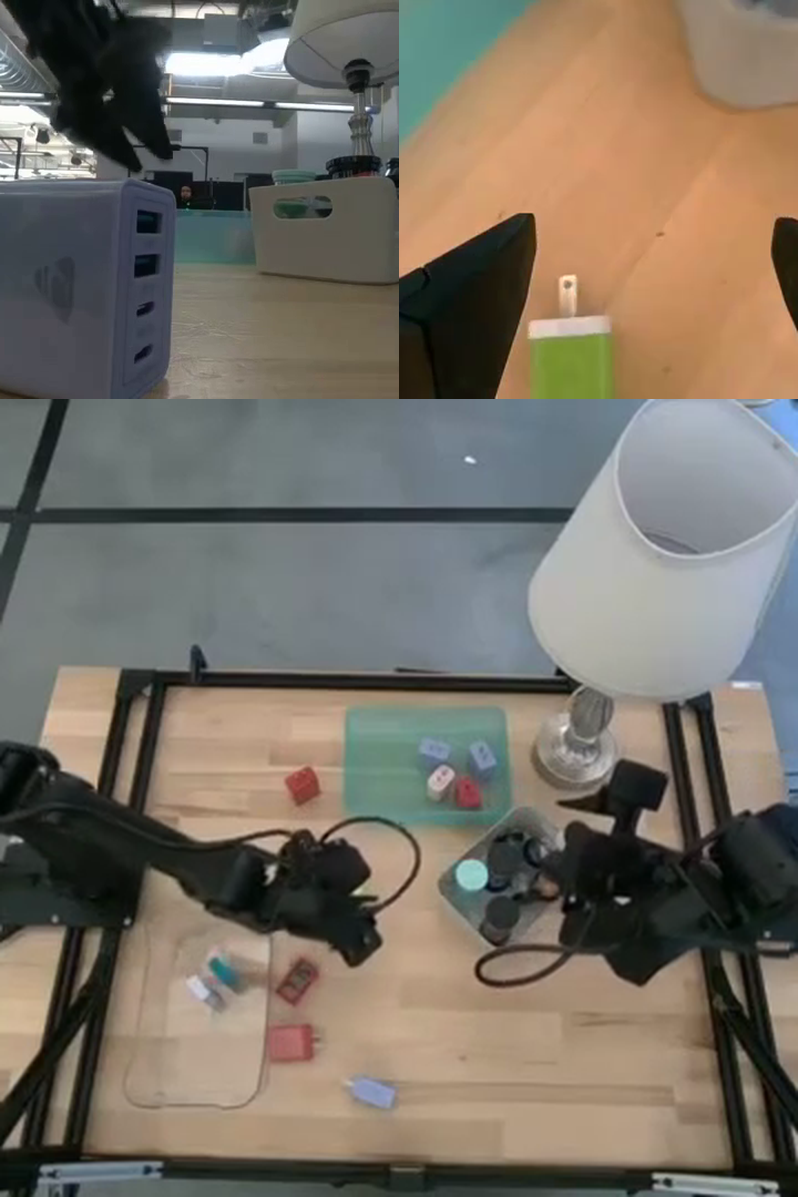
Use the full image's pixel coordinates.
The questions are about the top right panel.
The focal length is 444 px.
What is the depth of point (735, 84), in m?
0.212
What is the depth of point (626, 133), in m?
0.234
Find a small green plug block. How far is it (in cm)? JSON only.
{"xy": [570, 354], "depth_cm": 16.4}
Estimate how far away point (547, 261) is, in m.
0.208
